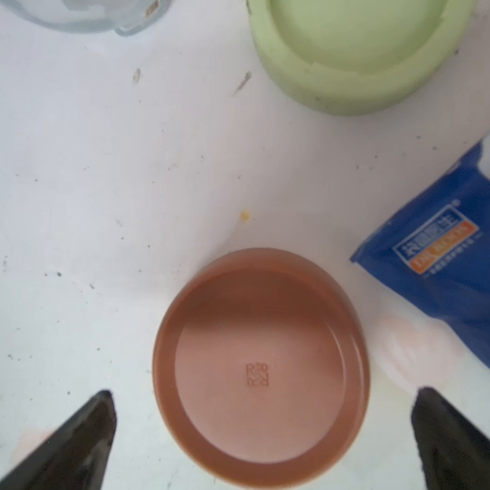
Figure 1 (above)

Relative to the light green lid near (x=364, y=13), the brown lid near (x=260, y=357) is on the left in the image.
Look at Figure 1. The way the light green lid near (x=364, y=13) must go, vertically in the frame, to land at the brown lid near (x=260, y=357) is down.
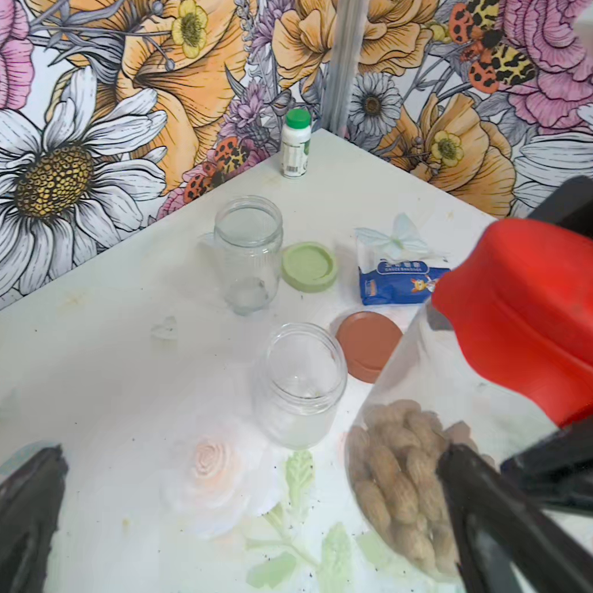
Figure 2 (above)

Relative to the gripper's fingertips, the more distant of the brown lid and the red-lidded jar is the brown lid.
